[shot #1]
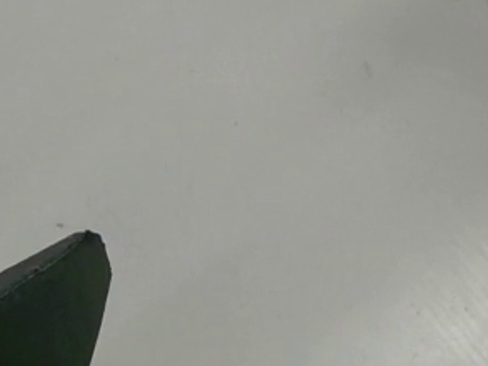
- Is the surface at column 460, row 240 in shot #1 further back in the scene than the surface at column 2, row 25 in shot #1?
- No
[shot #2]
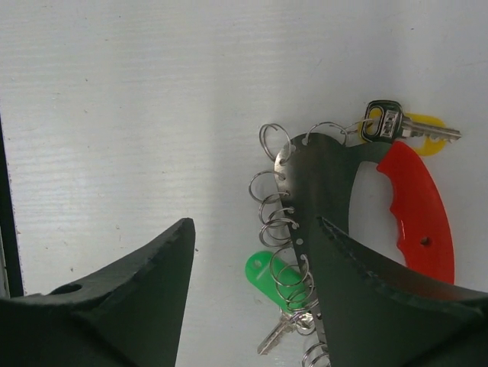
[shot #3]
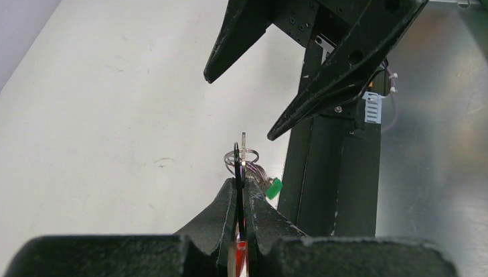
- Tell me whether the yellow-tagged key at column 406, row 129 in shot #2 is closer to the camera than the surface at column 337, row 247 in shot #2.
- No
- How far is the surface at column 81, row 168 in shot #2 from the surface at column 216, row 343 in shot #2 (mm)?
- Roughly 149 millimeters
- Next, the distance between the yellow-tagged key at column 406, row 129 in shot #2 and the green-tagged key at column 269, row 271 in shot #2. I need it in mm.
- Roughly 117 millimeters
